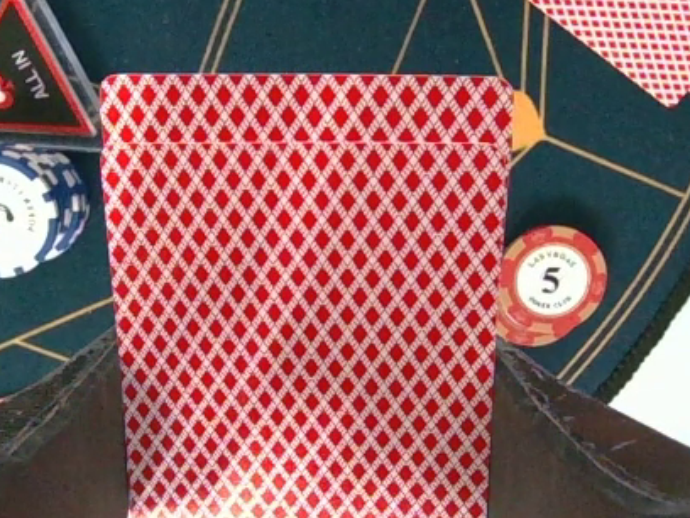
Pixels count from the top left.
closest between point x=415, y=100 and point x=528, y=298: point x=415, y=100
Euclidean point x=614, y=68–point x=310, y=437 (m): 0.20
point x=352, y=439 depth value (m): 0.12
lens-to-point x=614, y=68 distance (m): 0.26
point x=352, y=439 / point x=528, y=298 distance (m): 0.16
